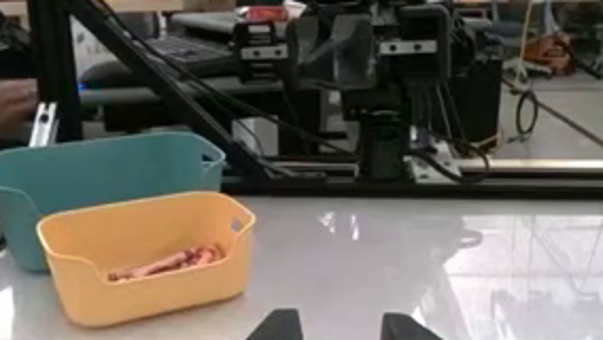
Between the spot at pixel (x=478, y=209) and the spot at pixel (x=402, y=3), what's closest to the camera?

spot at pixel (x=402, y=3)

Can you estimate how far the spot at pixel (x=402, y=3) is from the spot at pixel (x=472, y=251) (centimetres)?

24.8

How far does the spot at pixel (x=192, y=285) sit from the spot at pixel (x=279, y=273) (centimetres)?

10.4

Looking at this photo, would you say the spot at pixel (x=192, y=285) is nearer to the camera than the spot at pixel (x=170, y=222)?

yep

